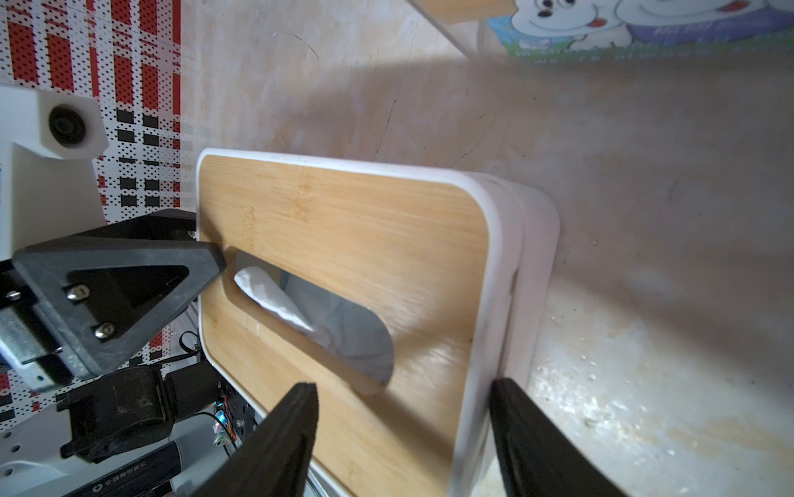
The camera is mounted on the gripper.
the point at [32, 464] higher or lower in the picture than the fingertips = Lower.
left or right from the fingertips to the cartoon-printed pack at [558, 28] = Right.
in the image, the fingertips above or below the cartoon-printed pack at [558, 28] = Below.
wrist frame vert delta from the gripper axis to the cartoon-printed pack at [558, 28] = Up by 4 inches.
